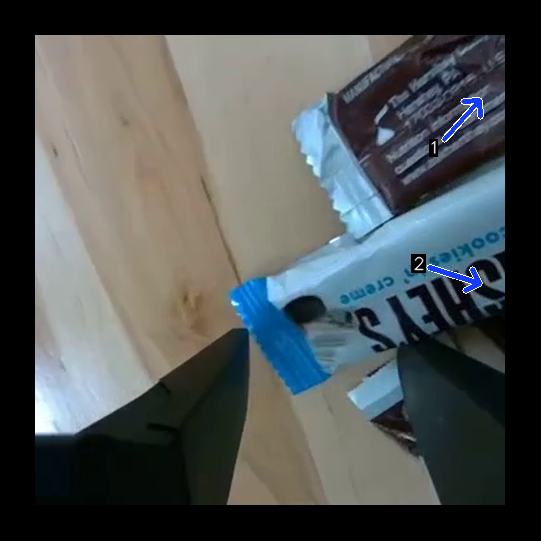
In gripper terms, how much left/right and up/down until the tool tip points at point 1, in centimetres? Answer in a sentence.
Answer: The planar move that aligns the end effector with point 1 is 2.7 cm right and 5.9 cm up.
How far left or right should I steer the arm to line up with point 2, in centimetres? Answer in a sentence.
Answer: The off-center distance of point 2 from the gripper centerline is 2.9 cm right.
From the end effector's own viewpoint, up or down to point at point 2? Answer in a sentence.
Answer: For pointing at point 2, the required shift in the wrist image is up.
